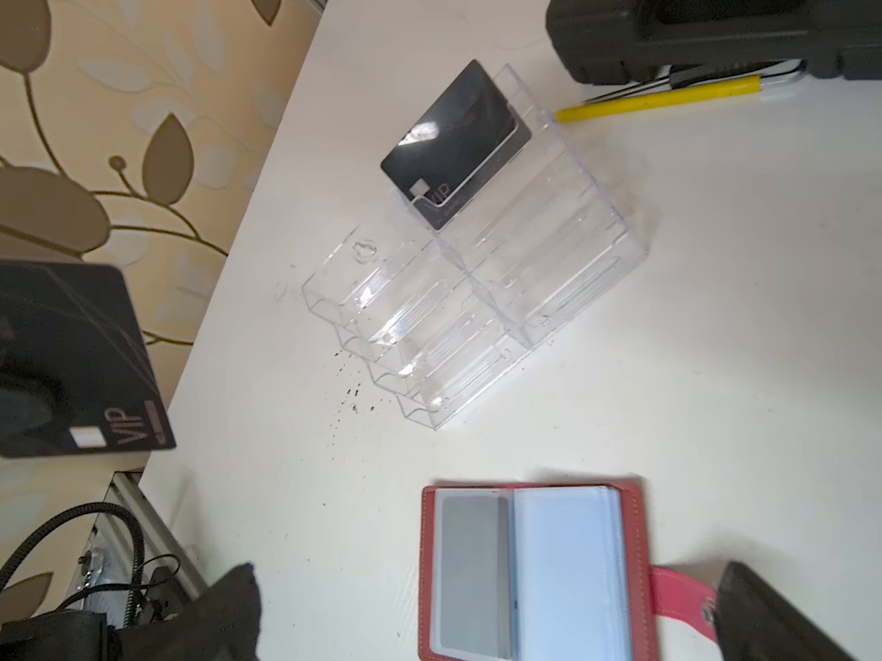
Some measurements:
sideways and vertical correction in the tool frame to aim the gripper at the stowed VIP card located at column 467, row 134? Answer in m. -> left by 0.010 m; up by 0.065 m
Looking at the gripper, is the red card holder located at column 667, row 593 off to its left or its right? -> right
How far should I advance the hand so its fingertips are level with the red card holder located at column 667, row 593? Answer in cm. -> 9.3 cm
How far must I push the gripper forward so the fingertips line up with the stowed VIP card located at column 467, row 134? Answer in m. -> 0.244 m
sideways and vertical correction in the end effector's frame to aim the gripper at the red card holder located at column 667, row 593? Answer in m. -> right by 0.095 m; down by 0.128 m
